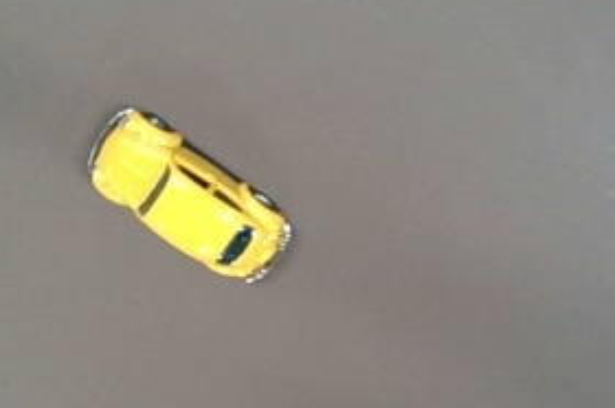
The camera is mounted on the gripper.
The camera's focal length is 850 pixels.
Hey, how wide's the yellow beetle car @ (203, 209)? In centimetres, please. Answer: Somewhere near 4.9 cm.
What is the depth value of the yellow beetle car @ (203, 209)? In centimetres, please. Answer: Roughly 42.6 cm.
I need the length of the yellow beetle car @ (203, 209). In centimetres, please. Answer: 11.1 cm or so.
